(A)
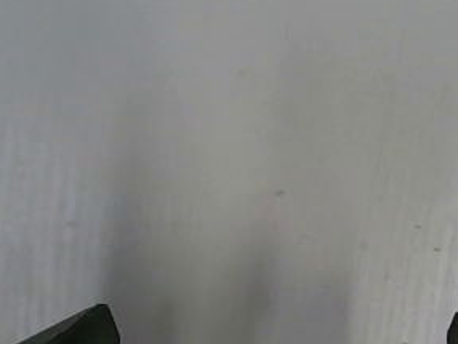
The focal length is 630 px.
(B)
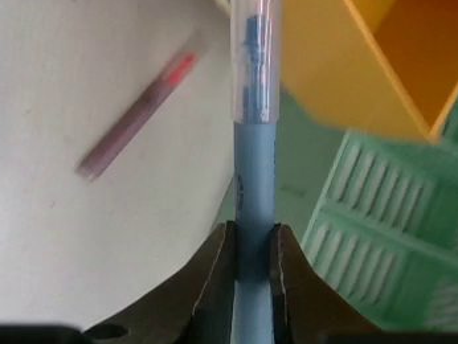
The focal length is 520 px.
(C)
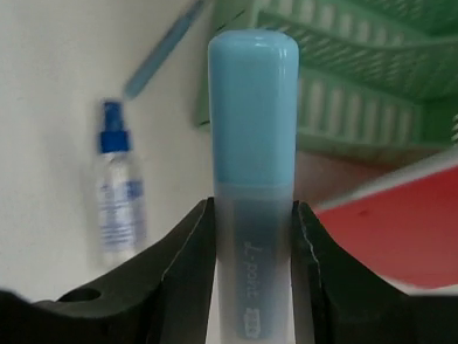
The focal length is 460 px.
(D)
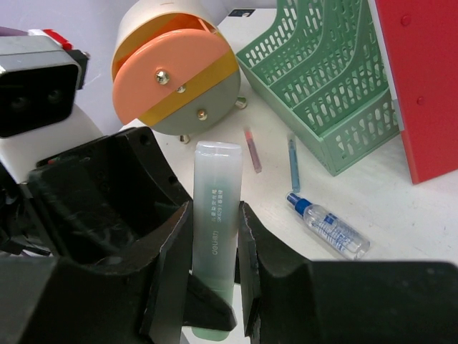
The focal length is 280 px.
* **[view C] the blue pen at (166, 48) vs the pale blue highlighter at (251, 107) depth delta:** 25.9 cm
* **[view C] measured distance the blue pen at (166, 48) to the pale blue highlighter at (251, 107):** 27.8 cm
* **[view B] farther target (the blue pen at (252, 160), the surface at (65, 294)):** the surface at (65, 294)
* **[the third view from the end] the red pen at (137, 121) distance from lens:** 33.4 cm
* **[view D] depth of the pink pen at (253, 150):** 52.9 cm
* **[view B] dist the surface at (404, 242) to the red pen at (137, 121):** 32.2 cm
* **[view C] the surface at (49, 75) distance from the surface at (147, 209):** 12.5 cm
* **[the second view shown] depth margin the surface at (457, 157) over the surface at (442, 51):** 17.4 cm
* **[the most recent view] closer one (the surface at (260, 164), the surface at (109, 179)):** the surface at (109, 179)
